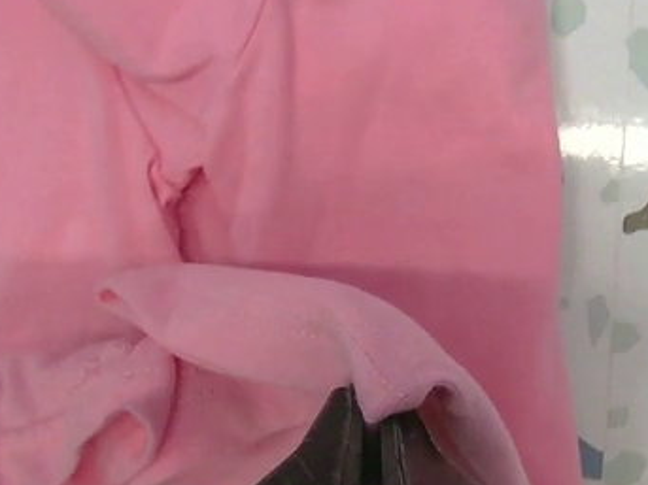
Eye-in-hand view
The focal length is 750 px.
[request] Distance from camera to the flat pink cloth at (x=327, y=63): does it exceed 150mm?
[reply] Yes
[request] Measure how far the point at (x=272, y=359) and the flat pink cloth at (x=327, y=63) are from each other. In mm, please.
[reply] 97
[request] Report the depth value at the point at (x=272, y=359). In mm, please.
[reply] 162
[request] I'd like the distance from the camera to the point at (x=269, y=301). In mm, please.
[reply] 163
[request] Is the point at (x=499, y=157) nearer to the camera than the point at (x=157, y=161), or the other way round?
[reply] point at (x=499, y=157)
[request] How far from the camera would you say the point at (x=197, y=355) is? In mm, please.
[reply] 172
